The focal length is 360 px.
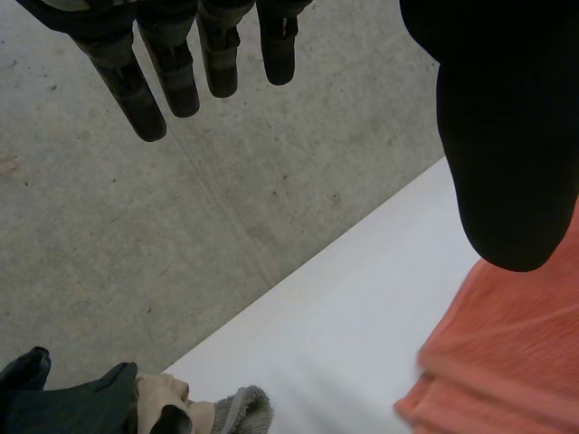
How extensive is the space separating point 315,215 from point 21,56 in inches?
22.20

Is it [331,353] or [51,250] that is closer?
[331,353]

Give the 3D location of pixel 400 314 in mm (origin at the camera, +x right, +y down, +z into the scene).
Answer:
(115, 99, 372)

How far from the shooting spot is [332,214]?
75.5cm

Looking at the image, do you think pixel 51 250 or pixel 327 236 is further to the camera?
pixel 327 236

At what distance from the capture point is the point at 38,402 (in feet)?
0.989

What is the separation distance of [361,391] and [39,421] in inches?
10.25

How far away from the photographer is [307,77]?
2.444ft

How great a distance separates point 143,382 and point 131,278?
1.097 ft

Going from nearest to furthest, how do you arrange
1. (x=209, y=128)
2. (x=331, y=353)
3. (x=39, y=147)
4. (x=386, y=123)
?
(x=331, y=353) → (x=39, y=147) → (x=209, y=128) → (x=386, y=123)

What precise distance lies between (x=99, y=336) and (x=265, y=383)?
33.6 cm

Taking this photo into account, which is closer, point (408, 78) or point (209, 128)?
point (209, 128)

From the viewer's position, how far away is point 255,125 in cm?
69.6

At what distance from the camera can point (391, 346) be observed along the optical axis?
13.18 inches

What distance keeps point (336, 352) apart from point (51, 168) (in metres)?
0.515

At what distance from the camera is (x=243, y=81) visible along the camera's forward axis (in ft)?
2.265

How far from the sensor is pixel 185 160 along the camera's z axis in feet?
2.101

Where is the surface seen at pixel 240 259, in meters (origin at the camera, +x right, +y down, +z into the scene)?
(-0.095, 0.075, 0.672)

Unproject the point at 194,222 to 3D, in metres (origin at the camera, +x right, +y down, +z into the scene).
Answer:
(-0.173, 0.005, 0.642)

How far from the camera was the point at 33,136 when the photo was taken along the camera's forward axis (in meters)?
0.550

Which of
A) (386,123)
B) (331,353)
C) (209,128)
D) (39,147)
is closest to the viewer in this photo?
(331,353)

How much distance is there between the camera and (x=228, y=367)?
482mm

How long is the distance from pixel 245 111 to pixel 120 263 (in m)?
0.359
